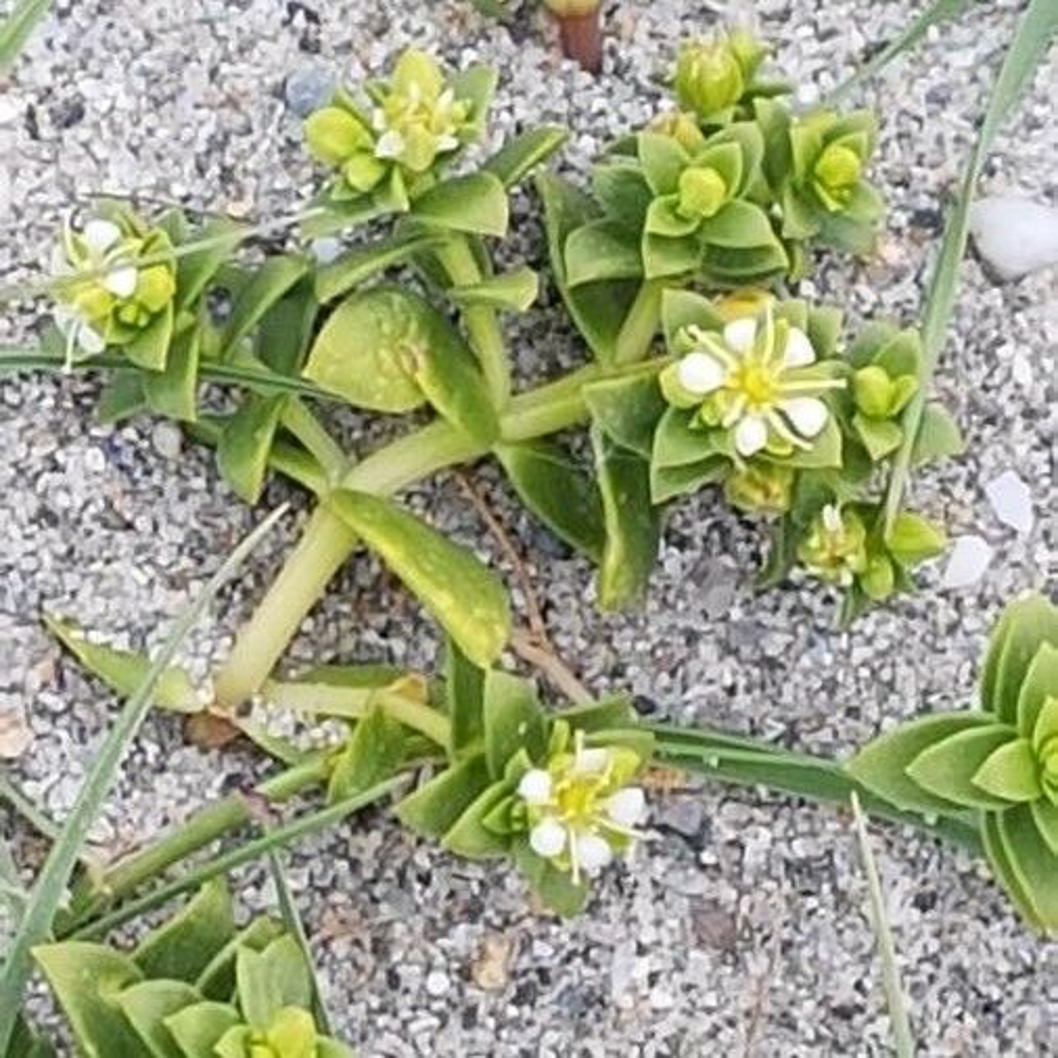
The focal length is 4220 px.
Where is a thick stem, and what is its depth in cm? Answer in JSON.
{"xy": [187, 839], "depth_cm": 29.6}
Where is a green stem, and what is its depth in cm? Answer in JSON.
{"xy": [233, 862], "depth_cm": 28.6}
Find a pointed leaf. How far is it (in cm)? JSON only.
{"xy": [624, 523], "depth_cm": 29.3}
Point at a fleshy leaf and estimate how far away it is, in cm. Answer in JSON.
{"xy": [433, 573], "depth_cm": 29.1}
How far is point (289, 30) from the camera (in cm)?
30.9
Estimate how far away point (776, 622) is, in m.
0.304
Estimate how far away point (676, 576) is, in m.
0.304
